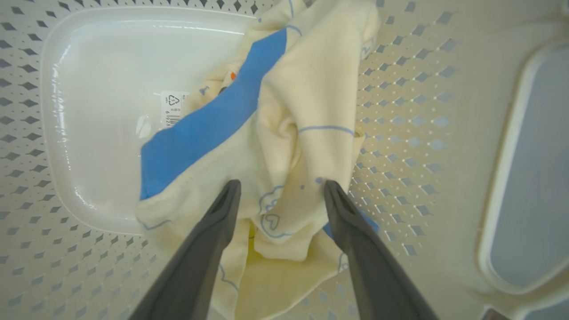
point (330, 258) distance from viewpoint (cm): 16
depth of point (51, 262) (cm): 15
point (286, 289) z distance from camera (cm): 15
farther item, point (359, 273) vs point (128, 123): point (128, 123)
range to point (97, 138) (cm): 18
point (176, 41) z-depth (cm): 17
